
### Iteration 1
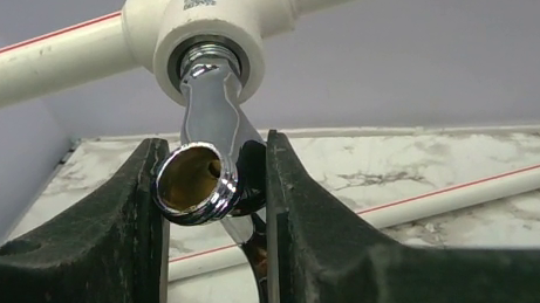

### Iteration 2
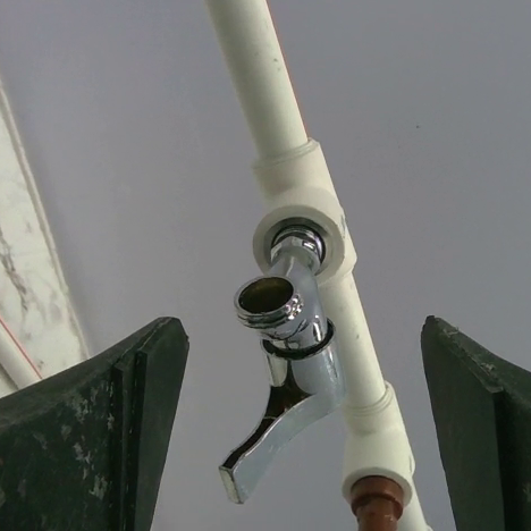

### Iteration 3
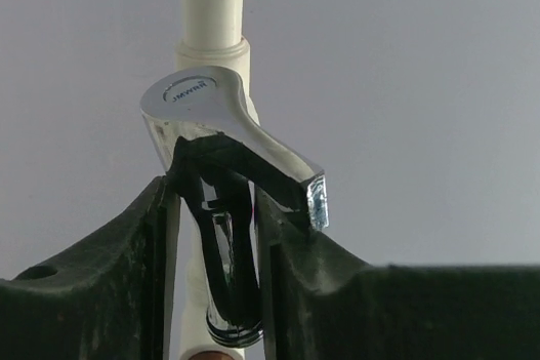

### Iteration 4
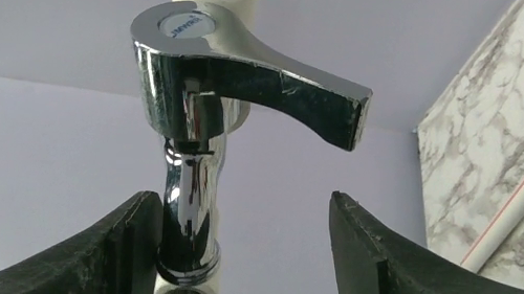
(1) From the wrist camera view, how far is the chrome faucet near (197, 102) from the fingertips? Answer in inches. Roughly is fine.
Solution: Approx. 2 in.
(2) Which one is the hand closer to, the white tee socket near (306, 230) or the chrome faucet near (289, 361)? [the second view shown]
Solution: The chrome faucet.
